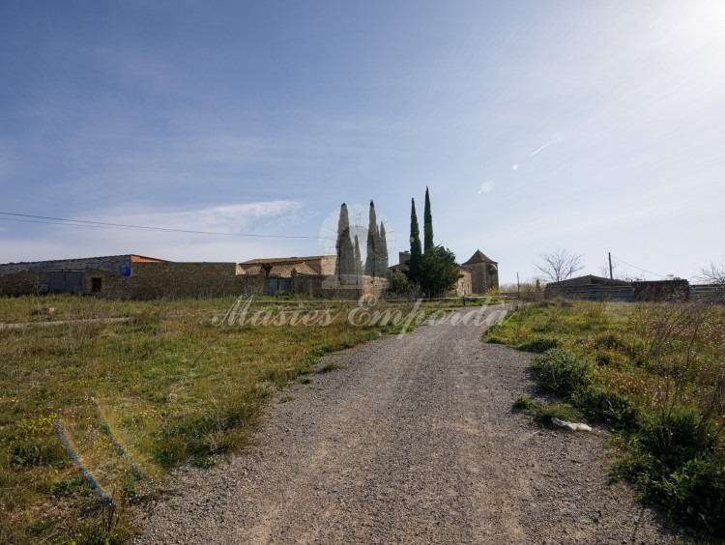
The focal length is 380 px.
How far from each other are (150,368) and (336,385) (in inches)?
158

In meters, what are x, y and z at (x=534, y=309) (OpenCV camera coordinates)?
(8.41, 1.82, 18.56)

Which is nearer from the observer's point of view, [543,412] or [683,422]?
[683,422]

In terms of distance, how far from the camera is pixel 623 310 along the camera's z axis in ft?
51.1

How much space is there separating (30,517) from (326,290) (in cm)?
2321

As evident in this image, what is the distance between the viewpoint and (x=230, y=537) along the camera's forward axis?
9.45ft

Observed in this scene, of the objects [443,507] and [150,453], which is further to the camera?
[150,453]

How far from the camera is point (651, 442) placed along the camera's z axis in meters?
4.15

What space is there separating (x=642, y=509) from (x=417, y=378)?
4392 mm

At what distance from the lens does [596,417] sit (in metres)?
5.11

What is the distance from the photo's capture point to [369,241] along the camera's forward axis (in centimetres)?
3800

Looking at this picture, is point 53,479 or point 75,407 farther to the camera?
point 75,407

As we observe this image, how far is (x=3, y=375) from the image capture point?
6957mm

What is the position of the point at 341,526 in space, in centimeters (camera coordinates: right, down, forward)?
(-16, 200, 298)

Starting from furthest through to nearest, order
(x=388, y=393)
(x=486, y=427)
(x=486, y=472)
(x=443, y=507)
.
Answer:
(x=388, y=393) → (x=486, y=427) → (x=486, y=472) → (x=443, y=507)

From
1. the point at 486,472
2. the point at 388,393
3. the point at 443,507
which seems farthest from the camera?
the point at 388,393

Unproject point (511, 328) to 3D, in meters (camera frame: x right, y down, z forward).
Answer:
(5.15, 1.92, 13.07)

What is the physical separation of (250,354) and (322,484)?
6386 mm

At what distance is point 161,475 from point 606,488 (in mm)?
4212

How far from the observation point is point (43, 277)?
2467cm

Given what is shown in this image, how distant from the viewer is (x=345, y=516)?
3102mm

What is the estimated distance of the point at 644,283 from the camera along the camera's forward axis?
26.8 meters

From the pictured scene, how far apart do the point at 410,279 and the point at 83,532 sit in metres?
32.0
